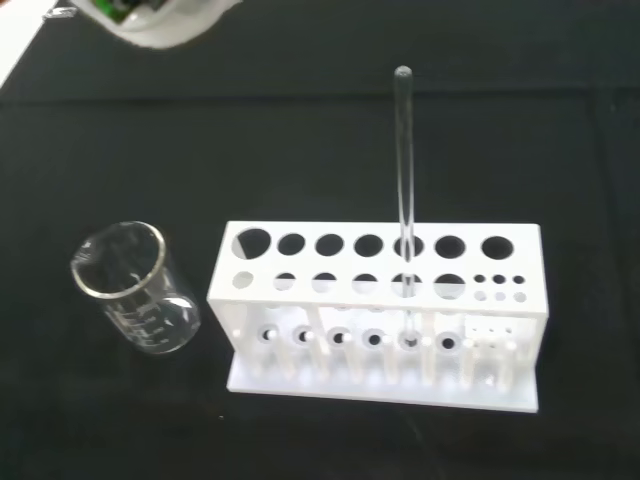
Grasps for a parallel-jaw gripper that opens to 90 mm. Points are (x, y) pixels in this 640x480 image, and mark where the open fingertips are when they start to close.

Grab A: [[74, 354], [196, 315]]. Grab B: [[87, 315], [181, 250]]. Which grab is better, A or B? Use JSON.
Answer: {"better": "B", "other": "slips"}

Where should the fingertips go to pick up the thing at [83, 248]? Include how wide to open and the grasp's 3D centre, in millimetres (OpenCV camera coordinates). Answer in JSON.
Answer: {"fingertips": [[79, 312], [183, 246]], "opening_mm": 90, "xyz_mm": [-146, 29, 473]}

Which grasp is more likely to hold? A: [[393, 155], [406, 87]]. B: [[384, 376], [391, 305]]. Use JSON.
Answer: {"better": "A", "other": "finger_hits_object"}

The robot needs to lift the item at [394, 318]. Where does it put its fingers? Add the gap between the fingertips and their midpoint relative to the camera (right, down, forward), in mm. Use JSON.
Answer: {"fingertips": [[379, 125], [424, 109]], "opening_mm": 26, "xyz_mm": [42, -66, 325]}

